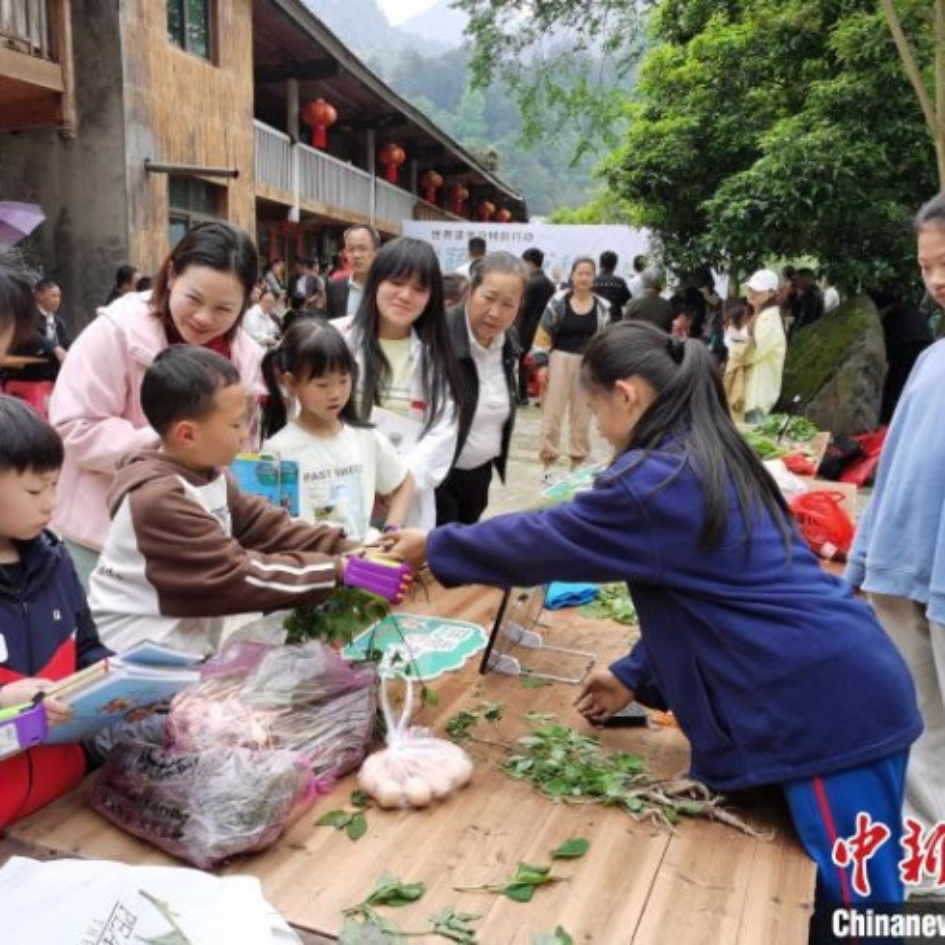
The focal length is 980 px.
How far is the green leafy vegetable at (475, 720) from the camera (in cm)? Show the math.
Edges: (447, 736), (498, 704)
Actual size: about 14.0 cm
Size in pixels = sqrt((498 - 447)^2 + (736 - 704)^2) = 60 px
Distance from the camera = focal length * actual size / size in pixels = 980 * 14.0 / 60 = 228.7 cm
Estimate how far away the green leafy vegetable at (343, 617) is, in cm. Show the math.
Edges: (287, 642), (379, 597)
Actual size: about 24.7 cm
Size in pixels = sqrt((379 - 287)^2 + (642 - 597)^2) = 102 px
Distance from the camera = focal length * actual size / size in pixels = 980 * 24.7 / 102 = 237.3 cm
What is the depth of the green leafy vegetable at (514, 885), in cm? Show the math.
Edges: (457, 888), (559, 879)
Actual size: about 17.4 cm
Size in pixels = sqrt((559 - 457)^2 + (888 - 879)^2) = 102 px
Distance from the camera = focal length * actual size / size in pixels = 980 * 17.4 / 102 = 167.2 cm
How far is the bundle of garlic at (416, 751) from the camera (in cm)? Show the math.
Edges: (409, 681), (409, 809)
Actual size: about 25.5 cm
Size in pixels = 809 - 681 = 128 px
Distance from the camera = focal length * actual size / size in pixels = 980 * 25.5 / 128 = 195.2 cm
